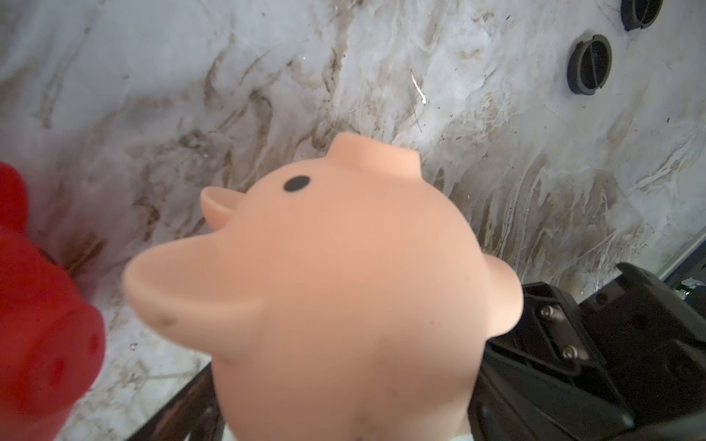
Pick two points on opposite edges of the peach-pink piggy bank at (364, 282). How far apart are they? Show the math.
Physical size ≈ 8.3 cm
Edges: (218, 401), (456, 208)
Size in the image = √((456 − 218)² + (401 − 208)²) = 306 px
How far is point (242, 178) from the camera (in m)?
0.126
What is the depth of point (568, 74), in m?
0.179
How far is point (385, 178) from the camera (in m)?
0.073
